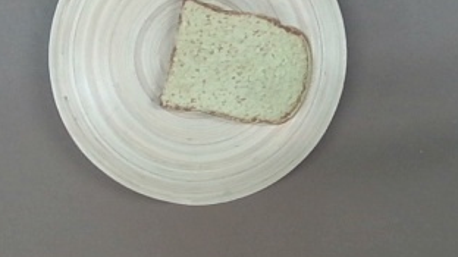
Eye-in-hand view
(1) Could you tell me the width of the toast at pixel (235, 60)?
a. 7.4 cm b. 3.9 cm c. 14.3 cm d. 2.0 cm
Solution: c. 14.3 cm
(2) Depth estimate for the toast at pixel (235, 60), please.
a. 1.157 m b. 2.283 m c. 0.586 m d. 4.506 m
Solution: c. 0.586 m
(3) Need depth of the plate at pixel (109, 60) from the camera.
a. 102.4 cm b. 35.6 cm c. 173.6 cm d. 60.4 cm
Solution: d. 60.4 cm
